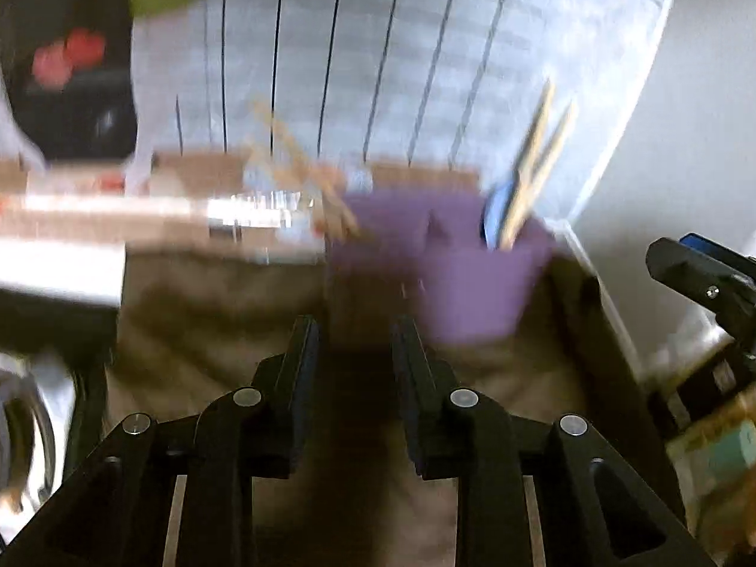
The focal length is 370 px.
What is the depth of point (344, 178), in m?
0.33
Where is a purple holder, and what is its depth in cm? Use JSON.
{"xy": [428, 267], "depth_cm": 25.0}
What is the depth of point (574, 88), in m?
0.27
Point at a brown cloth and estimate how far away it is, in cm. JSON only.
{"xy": [355, 529], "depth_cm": 19.5}
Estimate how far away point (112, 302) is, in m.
0.30
